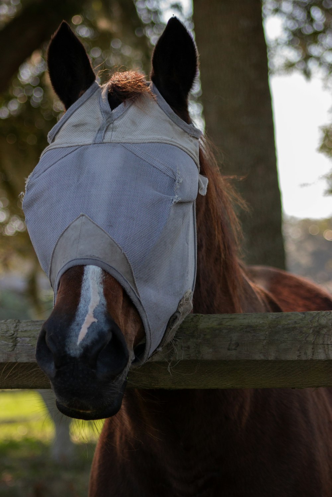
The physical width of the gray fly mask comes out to 29.0 cm.
